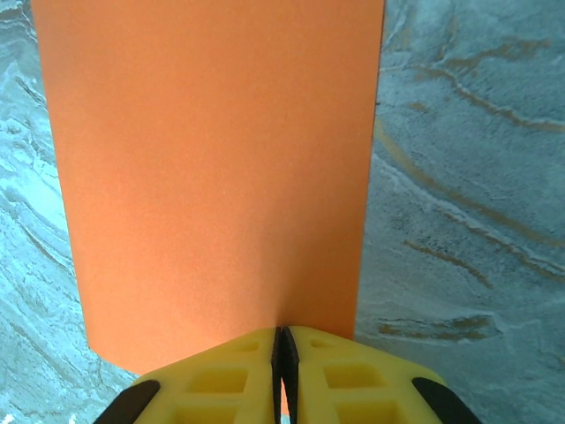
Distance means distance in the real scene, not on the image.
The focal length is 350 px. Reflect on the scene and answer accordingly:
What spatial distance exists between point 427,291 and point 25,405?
0.212m

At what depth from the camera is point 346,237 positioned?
0.077 meters

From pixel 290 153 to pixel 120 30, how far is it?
5.5 cm

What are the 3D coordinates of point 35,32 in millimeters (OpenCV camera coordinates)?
(-72, -52, 99)

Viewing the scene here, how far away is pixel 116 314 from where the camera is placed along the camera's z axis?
0.398ft

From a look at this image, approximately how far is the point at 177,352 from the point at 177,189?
56 millimetres

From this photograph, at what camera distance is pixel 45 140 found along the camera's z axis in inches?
4.38

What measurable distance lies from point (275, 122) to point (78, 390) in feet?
0.499

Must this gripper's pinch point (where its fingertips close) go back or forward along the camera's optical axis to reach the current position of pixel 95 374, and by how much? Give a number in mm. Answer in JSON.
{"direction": "forward", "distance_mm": 47}

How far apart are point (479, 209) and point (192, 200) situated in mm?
67

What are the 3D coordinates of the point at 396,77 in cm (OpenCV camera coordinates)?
(2.1, -2.5, 6.4)

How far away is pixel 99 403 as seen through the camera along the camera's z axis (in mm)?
146

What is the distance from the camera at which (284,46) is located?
70 mm

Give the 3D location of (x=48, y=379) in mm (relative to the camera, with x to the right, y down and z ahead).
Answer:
(-110, 78, 159)

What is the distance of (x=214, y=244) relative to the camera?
93 mm

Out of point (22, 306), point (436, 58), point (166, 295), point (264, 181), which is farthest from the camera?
point (22, 306)

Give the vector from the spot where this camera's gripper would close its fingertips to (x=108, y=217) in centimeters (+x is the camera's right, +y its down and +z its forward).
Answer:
(-5.6, -3.4, 1.5)

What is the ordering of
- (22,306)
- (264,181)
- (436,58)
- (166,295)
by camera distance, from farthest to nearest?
(22,306) → (166,295) → (264,181) → (436,58)

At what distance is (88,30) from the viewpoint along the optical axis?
0.091m

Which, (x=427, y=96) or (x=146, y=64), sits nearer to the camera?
(x=427, y=96)

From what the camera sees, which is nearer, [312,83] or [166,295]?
[312,83]

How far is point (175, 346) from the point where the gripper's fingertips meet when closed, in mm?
42

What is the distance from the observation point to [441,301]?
7.2 cm

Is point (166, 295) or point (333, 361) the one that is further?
point (166, 295)

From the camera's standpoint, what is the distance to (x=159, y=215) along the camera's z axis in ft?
0.323

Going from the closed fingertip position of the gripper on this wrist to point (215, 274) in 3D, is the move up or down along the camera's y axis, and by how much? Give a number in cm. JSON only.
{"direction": "up", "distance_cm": 1.8}

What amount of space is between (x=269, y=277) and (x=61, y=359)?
12.1 centimetres
